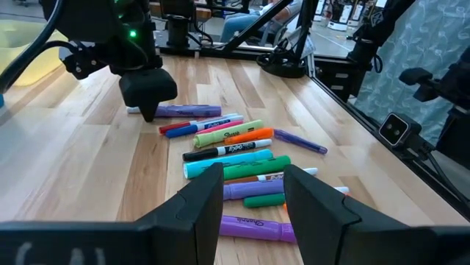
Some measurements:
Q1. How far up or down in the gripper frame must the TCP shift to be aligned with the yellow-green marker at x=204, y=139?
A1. 6.8cm down

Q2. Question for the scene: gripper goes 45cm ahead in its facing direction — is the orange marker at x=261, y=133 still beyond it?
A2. no

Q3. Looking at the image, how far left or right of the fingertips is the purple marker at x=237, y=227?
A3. 0.9cm to the left

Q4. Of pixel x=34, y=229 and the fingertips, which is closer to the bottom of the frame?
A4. pixel x=34, y=229

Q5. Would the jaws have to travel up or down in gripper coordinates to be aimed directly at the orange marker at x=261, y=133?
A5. down

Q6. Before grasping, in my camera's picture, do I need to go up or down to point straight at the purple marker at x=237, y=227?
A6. down

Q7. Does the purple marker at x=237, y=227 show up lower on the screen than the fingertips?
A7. yes

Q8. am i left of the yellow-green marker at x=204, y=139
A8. no

